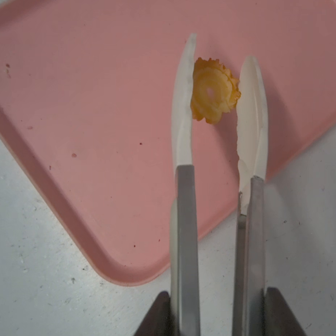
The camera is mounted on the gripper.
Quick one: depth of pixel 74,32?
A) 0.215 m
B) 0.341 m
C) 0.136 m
A) 0.215 m
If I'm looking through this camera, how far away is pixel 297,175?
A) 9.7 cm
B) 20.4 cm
B) 20.4 cm
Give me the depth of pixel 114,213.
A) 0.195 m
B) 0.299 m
A) 0.195 m
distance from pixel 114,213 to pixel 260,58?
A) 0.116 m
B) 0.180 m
B) 0.180 m
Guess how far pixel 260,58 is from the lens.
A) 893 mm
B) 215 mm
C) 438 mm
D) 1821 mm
B) 215 mm
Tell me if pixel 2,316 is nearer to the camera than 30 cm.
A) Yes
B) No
A) Yes
